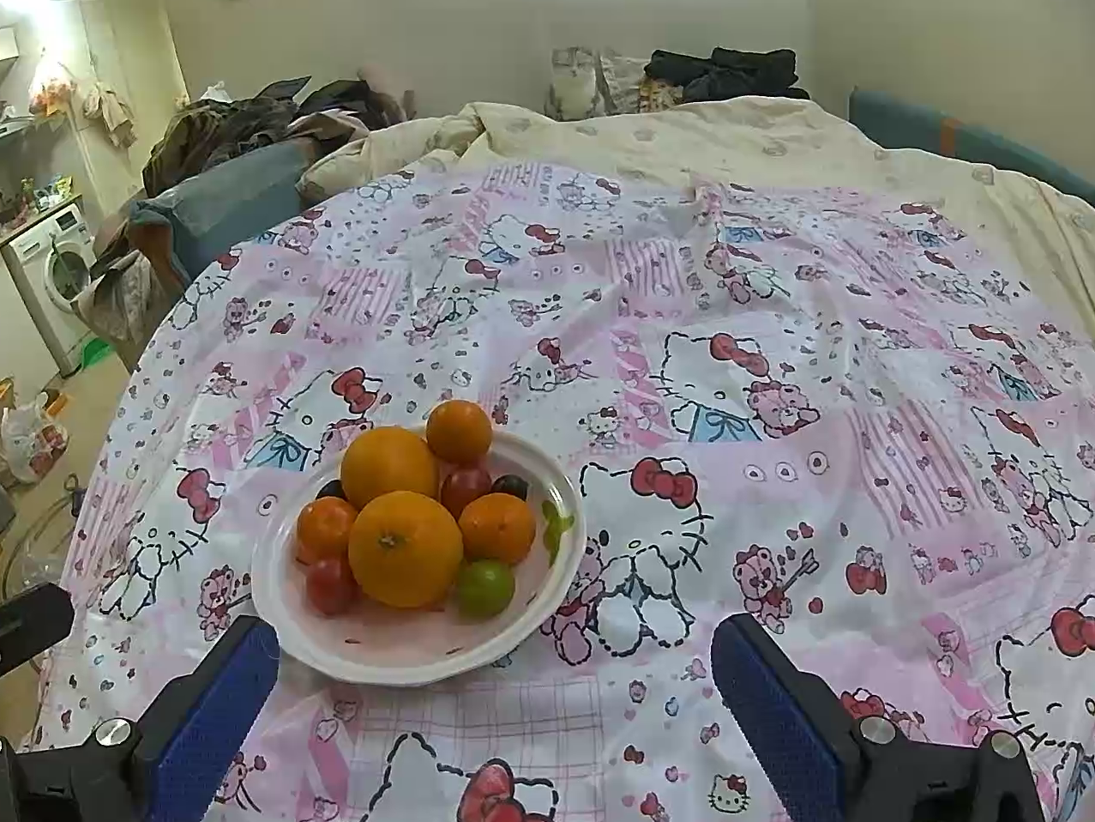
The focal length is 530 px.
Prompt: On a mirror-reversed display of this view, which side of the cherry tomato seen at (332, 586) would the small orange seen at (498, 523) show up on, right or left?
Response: left

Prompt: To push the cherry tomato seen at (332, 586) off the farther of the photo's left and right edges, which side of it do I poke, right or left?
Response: left

